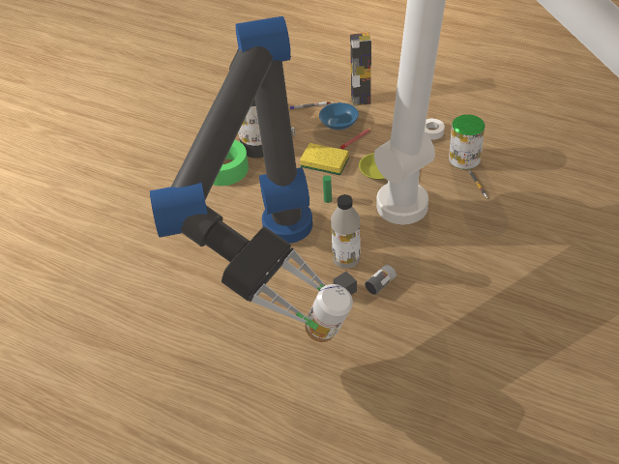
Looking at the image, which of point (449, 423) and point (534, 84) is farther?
point (534, 84)

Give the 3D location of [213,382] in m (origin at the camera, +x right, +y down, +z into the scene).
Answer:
(-0.180, 0.282, 1.516)

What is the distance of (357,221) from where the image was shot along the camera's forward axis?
1.618 metres

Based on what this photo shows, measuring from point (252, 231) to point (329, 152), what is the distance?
11.36 inches

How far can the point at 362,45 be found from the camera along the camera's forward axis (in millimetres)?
1953

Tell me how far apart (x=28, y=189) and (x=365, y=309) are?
0.873 meters

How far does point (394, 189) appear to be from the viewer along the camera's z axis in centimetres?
174.0

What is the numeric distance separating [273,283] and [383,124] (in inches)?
22.57

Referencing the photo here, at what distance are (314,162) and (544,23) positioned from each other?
2.885 ft

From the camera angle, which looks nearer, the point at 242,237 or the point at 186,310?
the point at 242,237

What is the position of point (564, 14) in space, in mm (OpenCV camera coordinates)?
(363, -311, 1152)

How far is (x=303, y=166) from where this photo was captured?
1.921 meters

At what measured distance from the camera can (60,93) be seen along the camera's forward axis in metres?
2.186

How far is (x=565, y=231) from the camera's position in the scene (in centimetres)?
173.7

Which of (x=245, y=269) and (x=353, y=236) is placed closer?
(x=245, y=269)

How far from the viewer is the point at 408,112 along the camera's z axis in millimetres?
1569

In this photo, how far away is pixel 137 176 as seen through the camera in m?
1.933

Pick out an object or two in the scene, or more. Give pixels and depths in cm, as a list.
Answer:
- bowl (338, 116): 204.7 cm
- block (346, 282): 162.4 cm
